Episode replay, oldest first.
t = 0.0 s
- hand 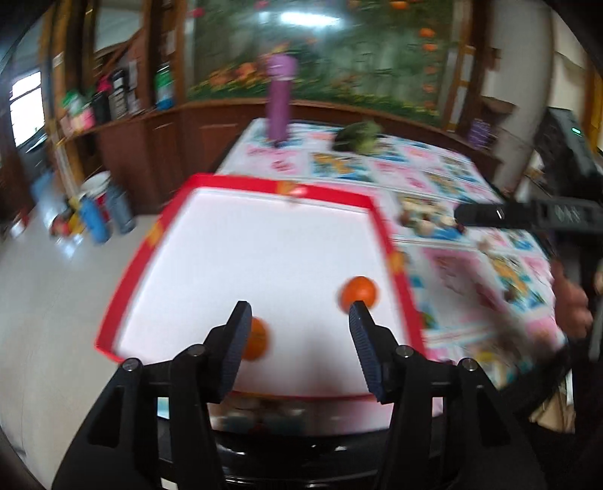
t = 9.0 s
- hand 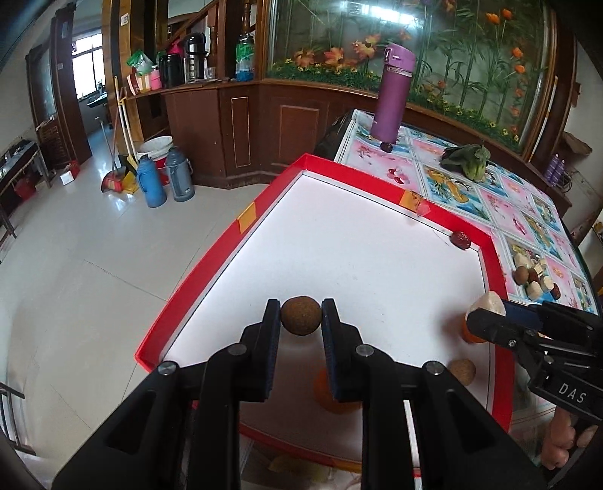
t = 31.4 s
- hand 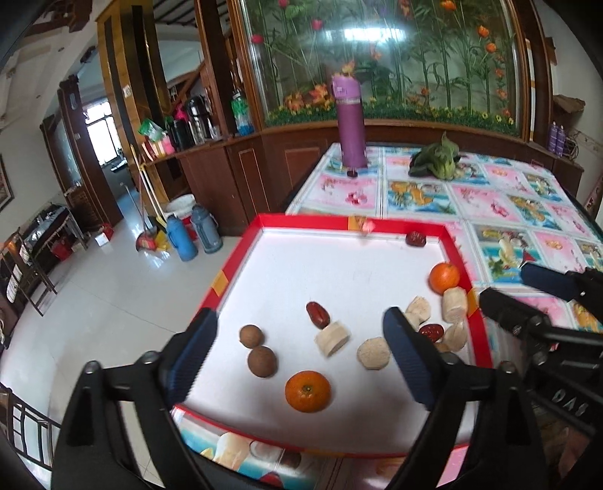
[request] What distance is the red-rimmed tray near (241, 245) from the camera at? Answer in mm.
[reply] 276 mm.
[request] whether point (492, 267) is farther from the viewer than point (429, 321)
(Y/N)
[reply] Y.
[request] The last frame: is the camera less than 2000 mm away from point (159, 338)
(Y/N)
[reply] Y.
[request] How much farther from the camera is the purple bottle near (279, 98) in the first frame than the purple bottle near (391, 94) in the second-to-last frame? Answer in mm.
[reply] 105 mm.
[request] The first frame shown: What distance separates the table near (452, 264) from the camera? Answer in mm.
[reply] 270 mm.
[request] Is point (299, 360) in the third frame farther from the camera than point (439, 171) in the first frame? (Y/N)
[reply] N.
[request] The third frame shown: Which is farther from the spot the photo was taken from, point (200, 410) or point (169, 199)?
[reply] Point (169, 199).
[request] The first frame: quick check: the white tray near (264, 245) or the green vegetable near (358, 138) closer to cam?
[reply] The white tray.
